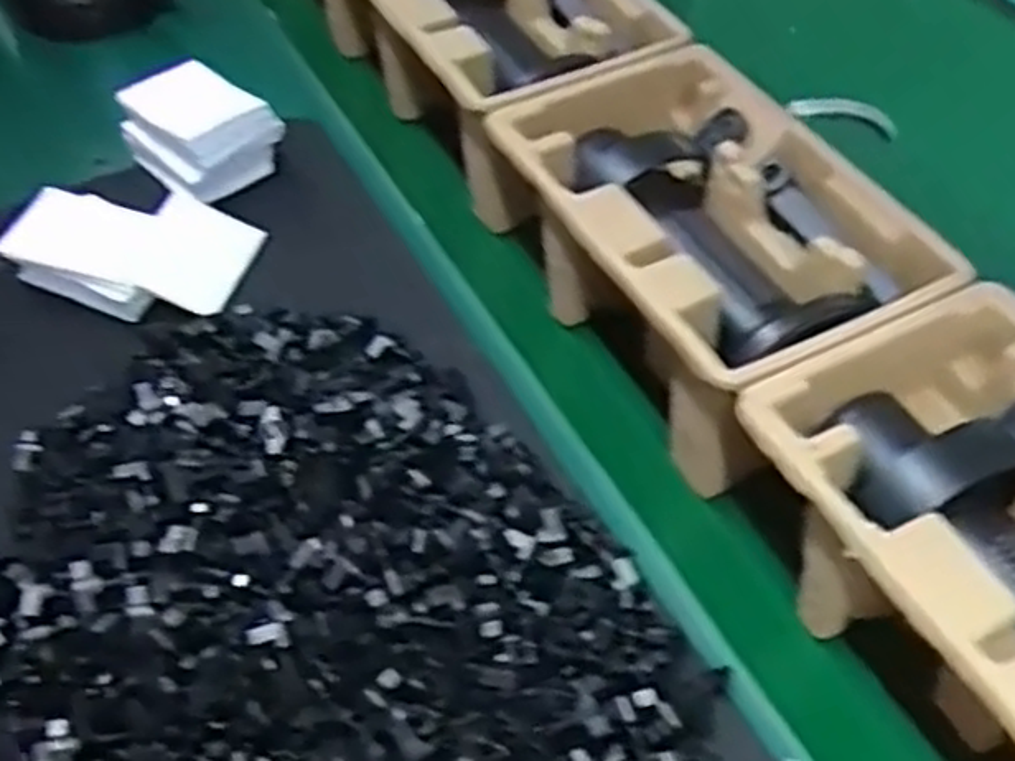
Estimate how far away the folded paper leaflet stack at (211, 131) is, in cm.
69.5
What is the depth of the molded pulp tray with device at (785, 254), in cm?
58.4
